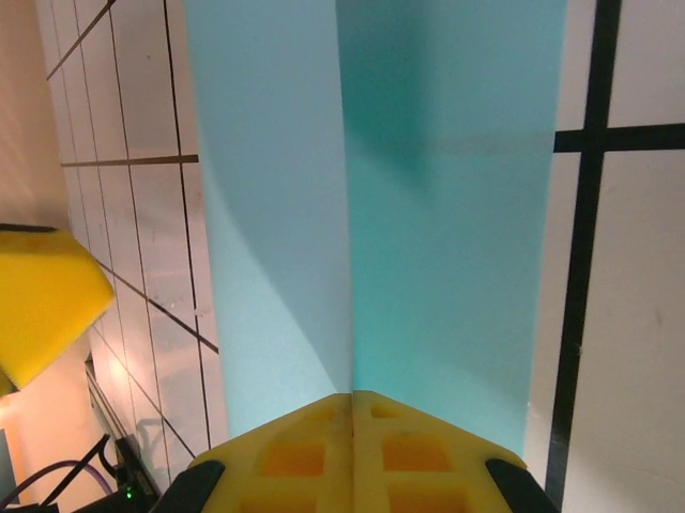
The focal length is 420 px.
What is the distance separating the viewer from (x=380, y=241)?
0.119m

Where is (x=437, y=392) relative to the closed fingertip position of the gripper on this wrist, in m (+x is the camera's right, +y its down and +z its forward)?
(0.023, 0.001, 0.019)

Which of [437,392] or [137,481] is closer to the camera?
[437,392]

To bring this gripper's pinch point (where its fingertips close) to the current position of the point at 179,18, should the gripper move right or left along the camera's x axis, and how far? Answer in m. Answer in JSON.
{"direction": "left", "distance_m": 0.078}

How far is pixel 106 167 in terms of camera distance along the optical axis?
0.348 meters

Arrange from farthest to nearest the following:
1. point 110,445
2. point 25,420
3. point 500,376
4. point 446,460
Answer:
point 25,420 > point 110,445 > point 500,376 > point 446,460

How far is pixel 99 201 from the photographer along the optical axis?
390 mm

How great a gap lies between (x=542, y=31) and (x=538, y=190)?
29 mm

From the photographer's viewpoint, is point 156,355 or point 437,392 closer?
point 437,392

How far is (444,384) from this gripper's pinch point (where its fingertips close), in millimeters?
30

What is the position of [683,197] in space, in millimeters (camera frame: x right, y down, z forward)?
(54, -10, 66)

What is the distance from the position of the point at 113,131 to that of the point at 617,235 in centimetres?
33.7

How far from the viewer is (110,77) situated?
0.297 m

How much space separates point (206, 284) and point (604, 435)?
18.9 cm

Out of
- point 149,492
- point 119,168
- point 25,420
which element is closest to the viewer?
point 119,168

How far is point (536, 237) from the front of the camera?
8.5 centimetres

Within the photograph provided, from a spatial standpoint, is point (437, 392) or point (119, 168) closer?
point (437, 392)

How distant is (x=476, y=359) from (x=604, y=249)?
0.127 ft

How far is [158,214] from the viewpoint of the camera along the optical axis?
0.262 metres

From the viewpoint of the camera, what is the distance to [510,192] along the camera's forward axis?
88mm

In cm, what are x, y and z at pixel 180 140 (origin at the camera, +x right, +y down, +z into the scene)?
(-8.4, -6.2, 21.7)

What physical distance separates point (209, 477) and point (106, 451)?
598 millimetres

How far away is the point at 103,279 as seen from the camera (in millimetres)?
142

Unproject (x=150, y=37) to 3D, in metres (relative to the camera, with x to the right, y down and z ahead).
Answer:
(-0.104, -0.121, 0.226)

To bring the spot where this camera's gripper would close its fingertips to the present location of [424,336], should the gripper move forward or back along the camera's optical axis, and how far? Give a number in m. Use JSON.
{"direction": "forward", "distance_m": 0.019}

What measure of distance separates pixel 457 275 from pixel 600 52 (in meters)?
0.052

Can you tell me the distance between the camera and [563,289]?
8.3 cm
